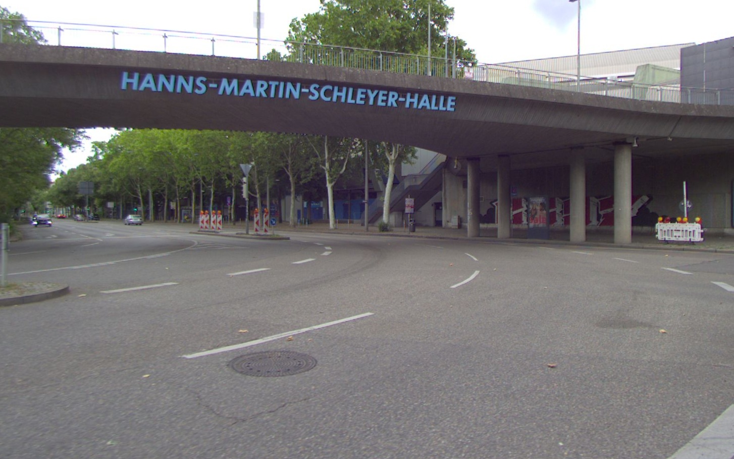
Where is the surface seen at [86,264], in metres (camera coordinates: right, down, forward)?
(-7.09, 0.85, 12.69)

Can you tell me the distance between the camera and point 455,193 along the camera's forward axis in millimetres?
46090

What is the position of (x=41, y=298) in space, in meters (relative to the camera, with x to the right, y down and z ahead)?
(-4.99, 1.01, 7.73)

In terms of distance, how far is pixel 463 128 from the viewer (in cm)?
2456

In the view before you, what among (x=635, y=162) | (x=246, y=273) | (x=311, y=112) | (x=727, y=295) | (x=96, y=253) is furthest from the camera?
(x=635, y=162)

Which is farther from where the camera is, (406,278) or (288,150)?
(288,150)

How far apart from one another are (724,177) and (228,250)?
1157 inches

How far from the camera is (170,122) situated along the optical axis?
75.0 feet

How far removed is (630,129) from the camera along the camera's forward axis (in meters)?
24.1

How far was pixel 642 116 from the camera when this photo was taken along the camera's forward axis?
77.5ft

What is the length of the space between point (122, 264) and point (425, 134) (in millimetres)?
17617

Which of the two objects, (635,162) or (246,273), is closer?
(246,273)

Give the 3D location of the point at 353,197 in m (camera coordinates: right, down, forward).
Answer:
(-1.87, -4.23, 67.34)

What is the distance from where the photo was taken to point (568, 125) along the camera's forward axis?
2326 cm

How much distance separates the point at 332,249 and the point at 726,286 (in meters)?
11.8

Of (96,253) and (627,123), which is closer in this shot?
(96,253)

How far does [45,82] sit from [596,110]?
22.3 meters

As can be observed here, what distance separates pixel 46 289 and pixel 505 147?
2730cm

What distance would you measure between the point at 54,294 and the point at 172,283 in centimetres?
200

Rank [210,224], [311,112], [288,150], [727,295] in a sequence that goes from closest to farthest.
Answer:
[727,295]
[311,112]
[210,224]
[288,150]

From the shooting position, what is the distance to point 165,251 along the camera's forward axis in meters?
16.7

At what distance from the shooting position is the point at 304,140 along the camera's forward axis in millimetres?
56273

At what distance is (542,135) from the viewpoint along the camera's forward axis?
26057 mm
